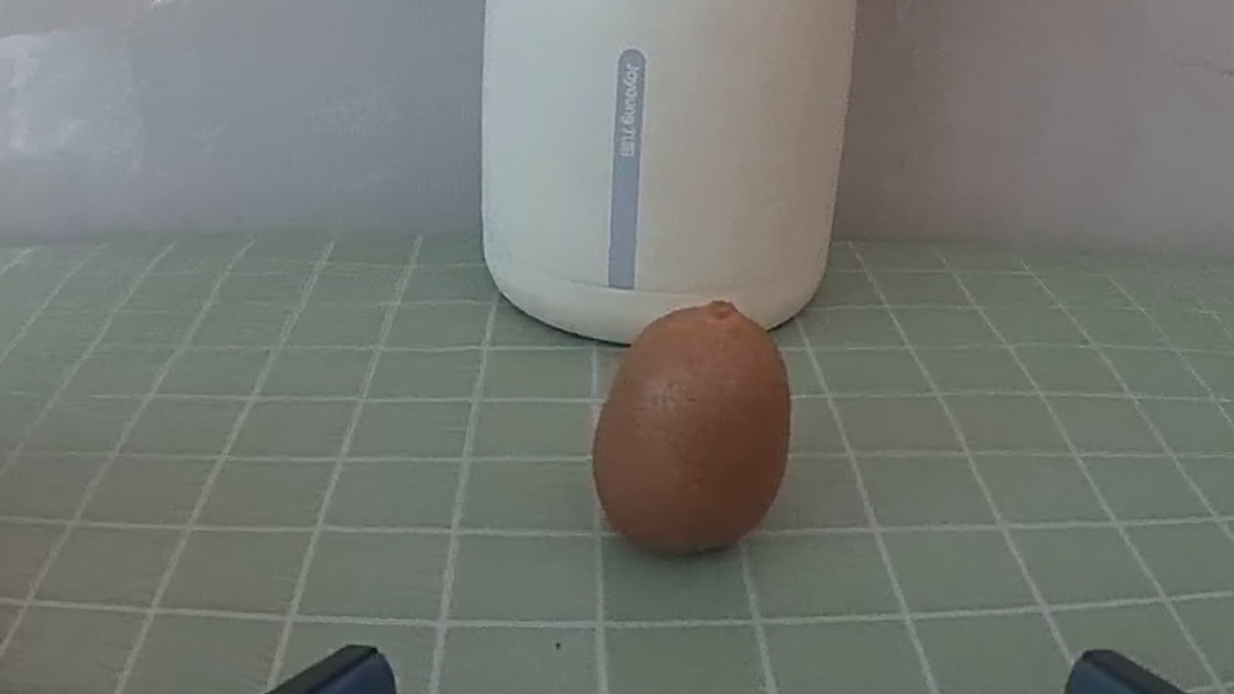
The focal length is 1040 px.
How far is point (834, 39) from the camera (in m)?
0.323
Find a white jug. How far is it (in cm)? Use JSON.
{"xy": [680, 25], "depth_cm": 29.4}
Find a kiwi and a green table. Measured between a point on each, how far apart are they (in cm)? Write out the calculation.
Kiwi: at (692, 448), depth ~ 23.1 cm
Green table: at (1174, 470), depth ~ 30.8 cm
Offset in the image plane ~ 15.0 cm
Depth offset = 30.8 - 23.1 = 7.7 cm
Total distance = sqrt(offset in the image plane**2 + depth offset**2) = sqrt(15.0**2 + 7.7**2) = 16.9 cm
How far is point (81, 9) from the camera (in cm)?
37.3
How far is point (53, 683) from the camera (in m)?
0.192
